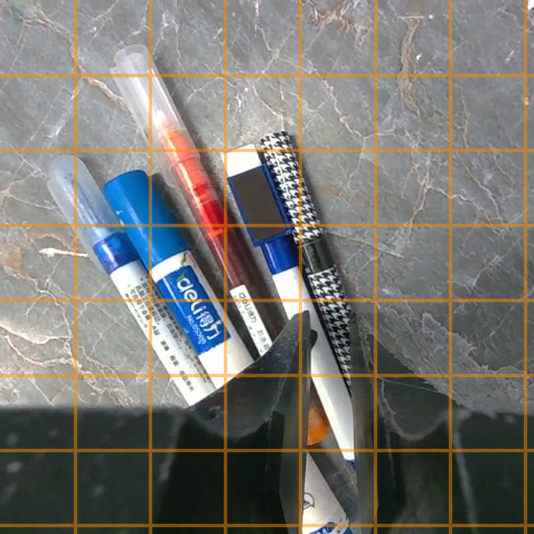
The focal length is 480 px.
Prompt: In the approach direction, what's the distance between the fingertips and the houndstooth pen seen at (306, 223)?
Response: The gripper's remaining advance to be level with the houndstooth pen seen at (306, 223) is 2.8 centimetres.

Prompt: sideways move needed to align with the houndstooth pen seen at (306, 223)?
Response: I need to move sideways to line up with the houndstooth pen seen at (306, 223), and the move is 0.8 centimetres left.

